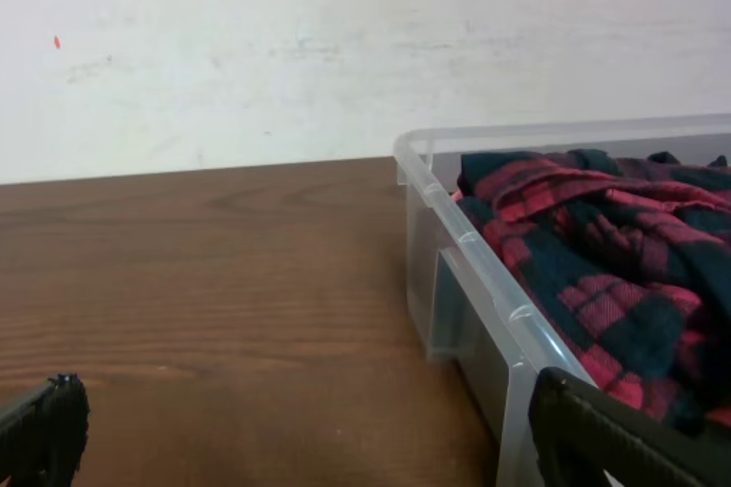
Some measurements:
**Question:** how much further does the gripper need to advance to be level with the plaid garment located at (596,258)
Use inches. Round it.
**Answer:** about 4in

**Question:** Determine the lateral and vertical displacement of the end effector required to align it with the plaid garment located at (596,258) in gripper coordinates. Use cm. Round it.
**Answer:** right 14cm, down 3cm

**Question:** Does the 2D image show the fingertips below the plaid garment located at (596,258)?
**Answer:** yes

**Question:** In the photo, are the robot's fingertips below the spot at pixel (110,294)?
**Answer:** yes

